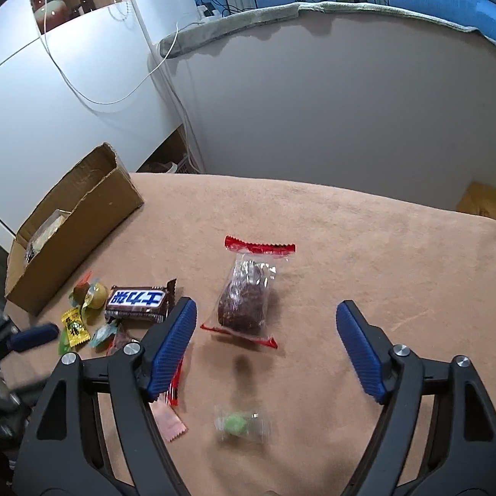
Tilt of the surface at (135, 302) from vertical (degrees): 83 degrees
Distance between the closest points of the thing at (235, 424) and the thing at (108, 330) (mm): 121 mm
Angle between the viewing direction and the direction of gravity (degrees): 36 degrees
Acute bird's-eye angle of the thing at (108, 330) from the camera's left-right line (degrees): 19 degrees
